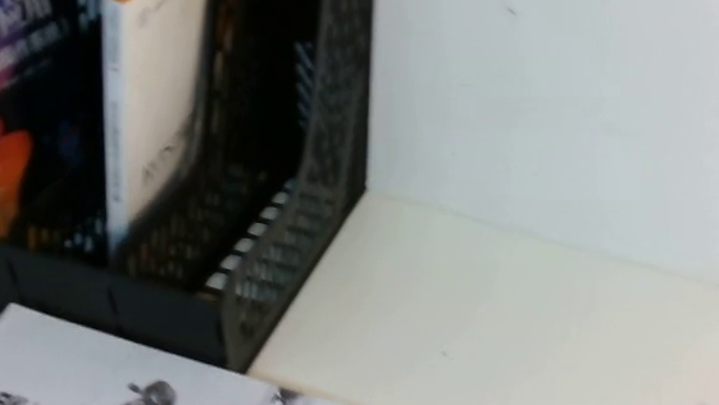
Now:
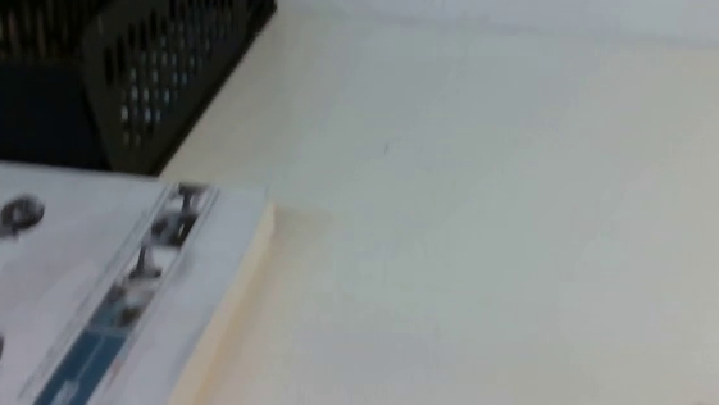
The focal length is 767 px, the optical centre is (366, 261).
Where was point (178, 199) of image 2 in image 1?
[278, 402]
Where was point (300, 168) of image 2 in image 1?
[371, 362]
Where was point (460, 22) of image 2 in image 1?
[517, 228]
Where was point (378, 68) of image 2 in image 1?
[443, 264]
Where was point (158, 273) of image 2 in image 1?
out of view
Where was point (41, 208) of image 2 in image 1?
[173, 395]
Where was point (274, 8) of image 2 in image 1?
[364, 189]
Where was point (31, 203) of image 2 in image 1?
[165, 389]
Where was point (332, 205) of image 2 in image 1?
out of view
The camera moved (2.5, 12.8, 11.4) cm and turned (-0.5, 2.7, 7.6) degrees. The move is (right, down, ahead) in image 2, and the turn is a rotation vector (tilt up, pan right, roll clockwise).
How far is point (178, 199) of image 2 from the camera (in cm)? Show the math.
Same point in image 1: (278, 402)
Lens distortion: small
Corrected for the turn = (278, 402) rotated by (0.5, -2.7, -7.6) degrees = (261, 409)
Disparity in y = 409 - 199 = 210 px
Pixels from centre = 409 - 261 = 148 px
Depth = (focal length × move down - pixels from centre × move ahead) / disparity = (767 × 12.8 - 148 × 11.4) / 210 = (9817.6 - 1687.2) / 210 = 8130.4 / 210 = 38.7 cm
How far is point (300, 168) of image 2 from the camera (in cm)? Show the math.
Same point in image 1: (371, 362)
Lens distortion: small
Corrected for the turn = (371, 362) rotated by (0.5, -2.7, -7.6) degrees = (348, 356)
Disparity in y = 356 - 168 = 188 px
Pixels from centre = 356 - 261 = 95 px
Depth = (focal length × move down - pixels from centre × move ahead) / disparity = (767 × 12.8 - 95 × 11.4) / 188 = (9817.6 - 1083) / 188 = 8734.6 / 188 = 46.5 cm
